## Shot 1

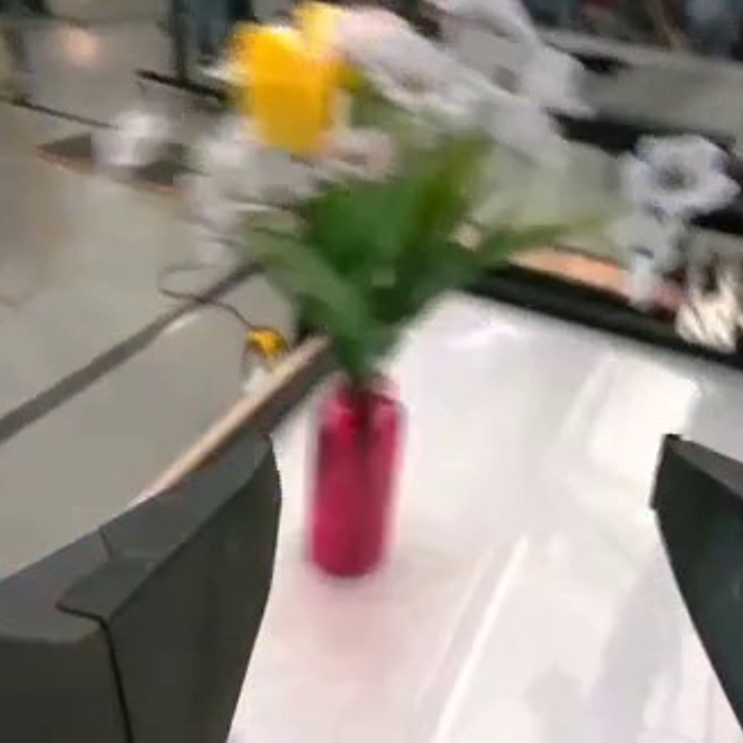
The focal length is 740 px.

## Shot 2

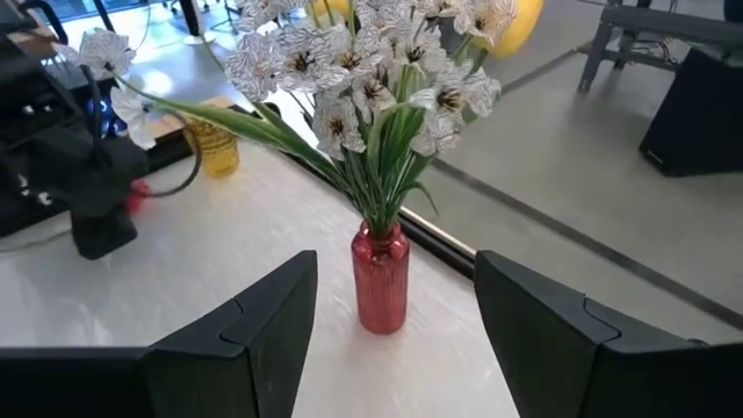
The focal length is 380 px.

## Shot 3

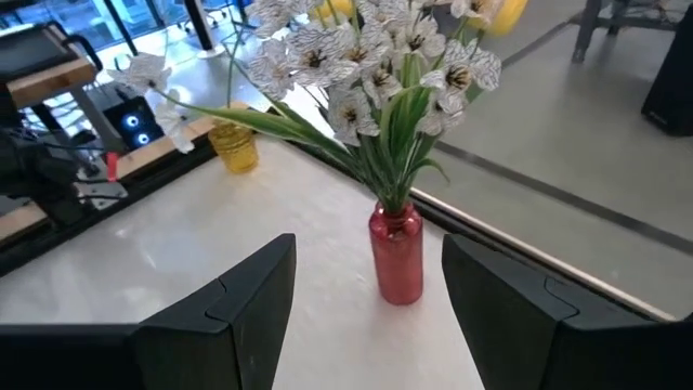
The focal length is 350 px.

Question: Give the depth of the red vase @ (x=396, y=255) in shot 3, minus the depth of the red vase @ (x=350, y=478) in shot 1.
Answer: -8.6 cm

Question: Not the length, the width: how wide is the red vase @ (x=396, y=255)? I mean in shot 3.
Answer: approx. 5.0 cm

